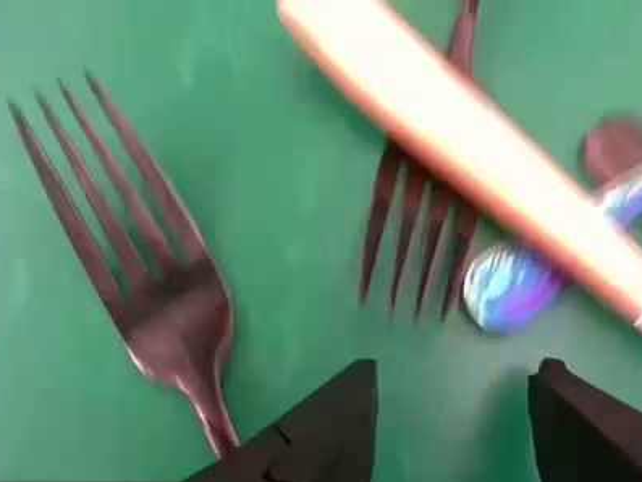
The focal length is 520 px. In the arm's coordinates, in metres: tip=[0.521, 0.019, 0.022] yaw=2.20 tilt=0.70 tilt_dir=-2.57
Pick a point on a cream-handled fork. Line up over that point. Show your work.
Cream-handled fork: pixel (477, 162)
Going straight down, the gripper lands at: (442, 392)
Gap right in the picture ≈ 0.006 m
Gap up in the picture ≈ 0.046 m
Picture right, in the arm's axes = (cos(yaw), sin(yaw)) = (cos(2.20), sin(2.20)) = (-0.589, 0.808)
Picture up, in the arm's axes = (-sin(yaw), cos(yaw)) = (-0.808, -0.589)
Move = gap right × picture right + gap up × picture up = 0.006 × (-0.589, 0.808) + 0.046 × (-0.808, -0.589) = (-0.041, -0.022) m
New position = tip + move = (0.521, 0.019) + (-0.041, -0.022) = (0.480, -0.003) m
Length of the move = √((-0.041)² + (-0.022)²) = 0.047 m
Lined up to begin with (within 0.02 m)? 0.047 ≥ 0.02, so no
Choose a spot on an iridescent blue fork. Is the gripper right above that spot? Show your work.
Iridescent blue fork: pixel (515, 283)
Going straight down, the gripper lands at: (442, 392)
Gap right in the picture ≈ 0.017 m
Gap up in the picture ≈ 0.023 m
Picture right, in the arm's axes = (cos(yaw), sin(yaw)) = (cos(2.20), sin(2.20)) = (-0.589, 0.808)
Picture up, in the arm's axes = (-sin(yaw), cos(yaw)) = (-0.808, -0.589)
Move = gap right × picture right + gap up × picture up = 0.017 × (-0.589, 0.808) + 0.023 × (-0.808, -0.589) = (-0.029, 0.000) m
New position = tip + move = (0.521, 0.019) + (-0.029, 0.000) = (0.492, 0.019) m
Length of the move = √((-0.029)² + 0.000²) = 0.029 m
Lined up (within 0.02 m)? 0.029 ≥ 0.02, so no
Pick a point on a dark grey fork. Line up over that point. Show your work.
Dark grey fork: pixel (144, 266)
Going straight down, the gripper lands at: (442, 392)
Gap right in the picture ≈ -0.068 m
Gap up in the picture ≈ 0.026 m
Picture right, in the arm's axes = (cos(yaw), sin(yaw)) = (cos(2.20), sin(2.20)) = (-0.589, 0.808)
Picture up, in the arm's axes = (-sin(yaw), cos(yaw)) = (-0.808, -0.589)
Move = gap right × picture right + gap up × picture up = -0.068 × (-0.589, 0.808) + 0.026 × (-0.808, -0.589) = (0.019, -0.070) m
New position = tip + move = (0.521, 0.019) + (0.019, -0.070) = (0.540, -0.051) m
Length of the move = √(0.019² + (-0.070)²) = 0.073 m
Lined up to begin with (within 0.02 m)? 0.073 ≥ 0.02, so no
